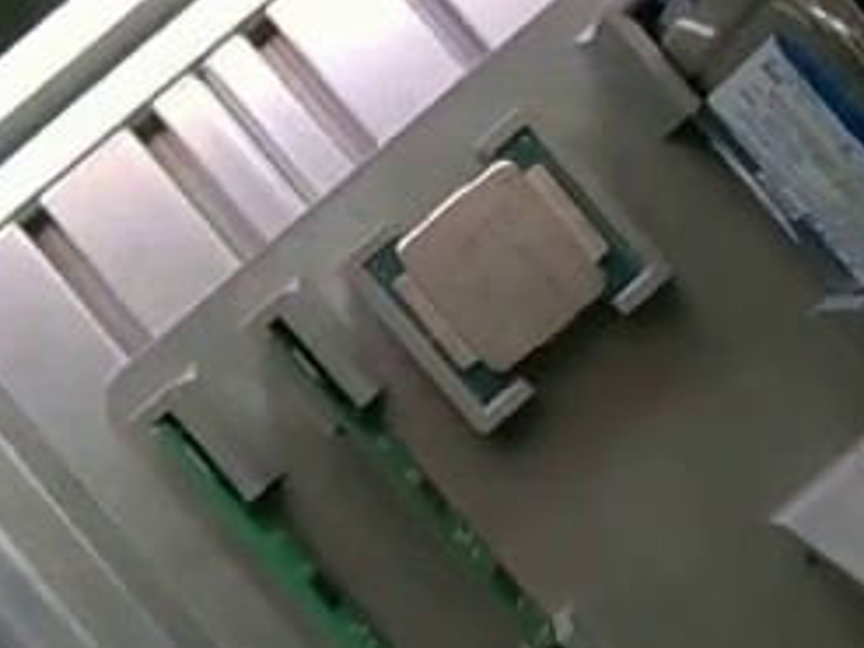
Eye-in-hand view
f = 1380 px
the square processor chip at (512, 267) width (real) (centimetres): 4.9
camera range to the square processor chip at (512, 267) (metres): 0.350
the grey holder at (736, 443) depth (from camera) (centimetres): 36.3
